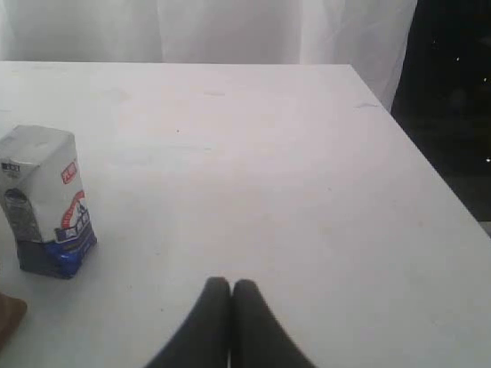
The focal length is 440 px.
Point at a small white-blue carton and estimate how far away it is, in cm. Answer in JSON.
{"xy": [43, 200], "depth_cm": 29.5}
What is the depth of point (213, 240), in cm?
37.6
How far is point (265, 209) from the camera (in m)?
0.412
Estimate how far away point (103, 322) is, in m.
0.306
